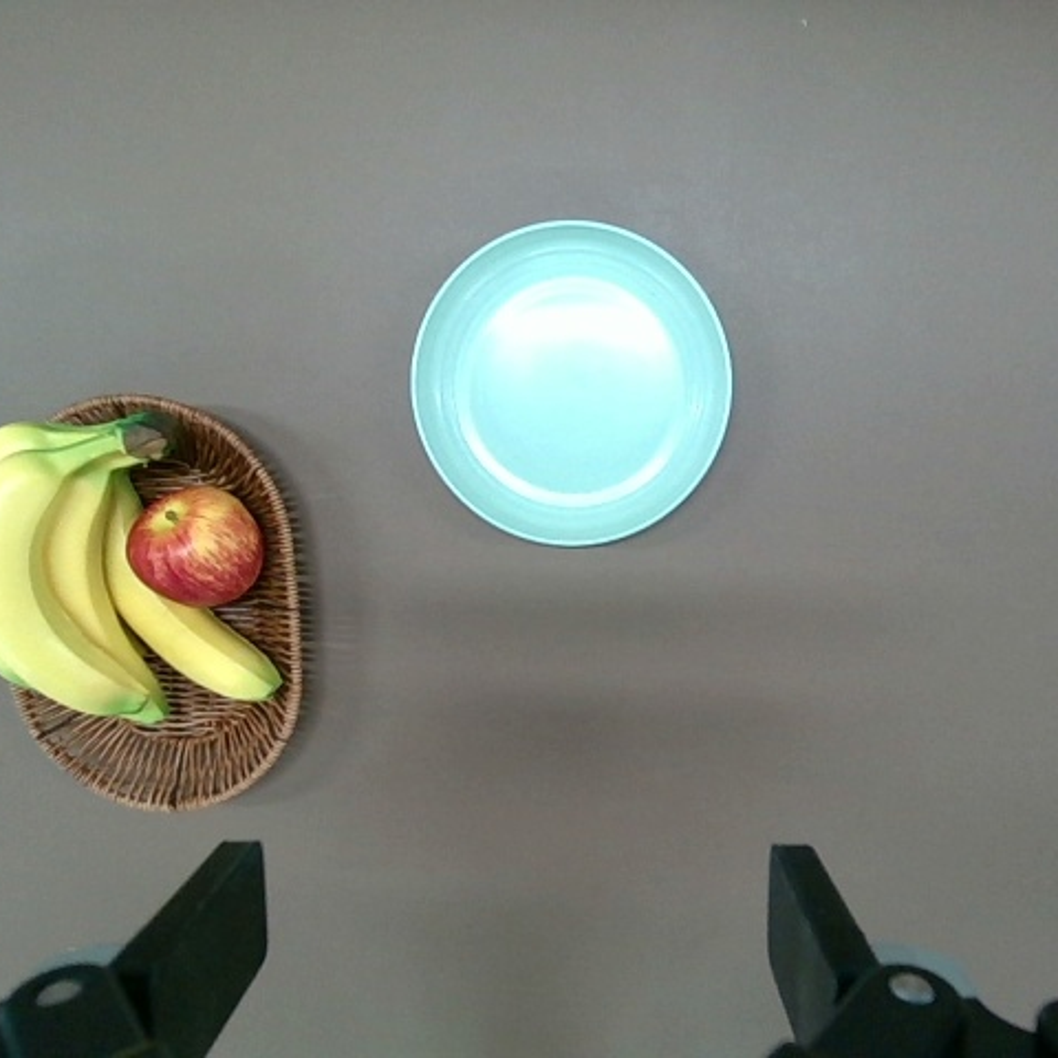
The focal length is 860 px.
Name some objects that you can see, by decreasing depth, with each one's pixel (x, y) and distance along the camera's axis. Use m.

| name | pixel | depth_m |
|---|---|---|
| brown wicker basket | [210, 748] | 0.587 |
| light blue plate | [571, 380] | 0.541 |
| yellow banana bunch | [195, 642] | 0.536 |
| red apple | [192, 545] | 0.502 |

